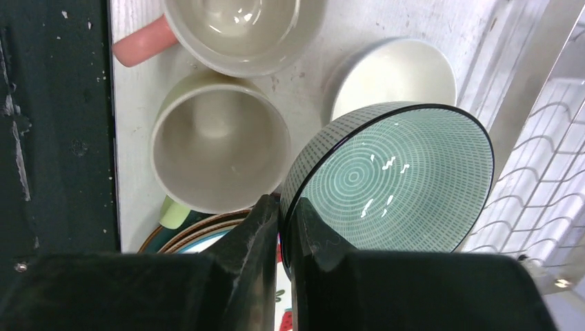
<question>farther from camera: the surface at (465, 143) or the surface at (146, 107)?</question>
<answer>Comparing the surface at (465, 143) with the surface at (146, 107), the object at greater depth is the surface at (146, 107).</answer>
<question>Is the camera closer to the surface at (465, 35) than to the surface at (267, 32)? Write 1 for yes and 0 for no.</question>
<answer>0</answer>
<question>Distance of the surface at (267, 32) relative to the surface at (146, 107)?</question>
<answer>The real-world distance between the surface at (146, 107) and the surface at (267, 32) is approximately 4.6 inches.</answer>
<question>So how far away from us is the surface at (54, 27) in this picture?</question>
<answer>By my estimate, the surface at (54, 27) is 8.0 inches from the camera.</answer>
